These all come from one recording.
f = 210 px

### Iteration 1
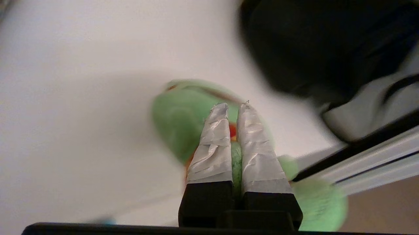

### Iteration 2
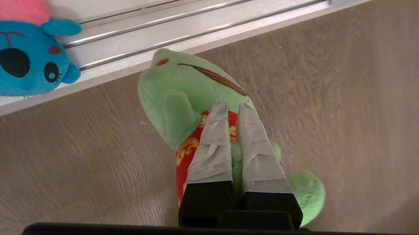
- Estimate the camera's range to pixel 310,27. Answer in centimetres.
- 71.4cm
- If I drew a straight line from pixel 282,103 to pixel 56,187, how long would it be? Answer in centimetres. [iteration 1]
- 44.7cm
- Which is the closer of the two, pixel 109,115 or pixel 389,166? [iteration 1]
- pixel 109,115
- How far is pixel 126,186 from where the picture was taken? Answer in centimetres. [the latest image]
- 55.0cm
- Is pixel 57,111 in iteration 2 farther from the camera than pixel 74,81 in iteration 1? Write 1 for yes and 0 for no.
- 1
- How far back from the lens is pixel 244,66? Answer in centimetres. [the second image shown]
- 63.9cm
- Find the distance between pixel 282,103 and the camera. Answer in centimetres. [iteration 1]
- 49.4cm
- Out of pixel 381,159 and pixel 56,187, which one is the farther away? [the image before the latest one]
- pixel 381,159
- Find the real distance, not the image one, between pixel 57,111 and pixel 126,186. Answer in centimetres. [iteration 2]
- 24.3cm
